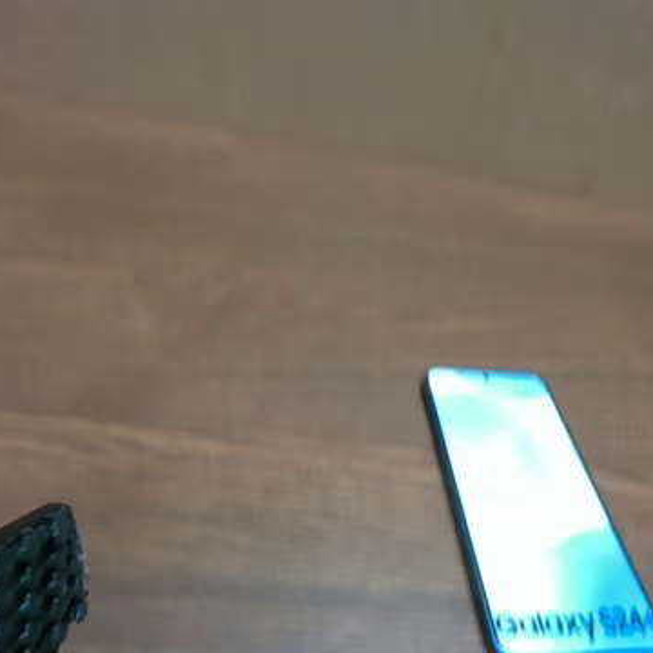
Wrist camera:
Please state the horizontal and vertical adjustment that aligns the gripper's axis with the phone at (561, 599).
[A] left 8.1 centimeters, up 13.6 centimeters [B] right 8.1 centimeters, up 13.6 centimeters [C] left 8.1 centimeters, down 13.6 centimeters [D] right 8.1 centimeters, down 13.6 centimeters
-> D
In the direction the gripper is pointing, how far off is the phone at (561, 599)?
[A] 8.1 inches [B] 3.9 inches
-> B
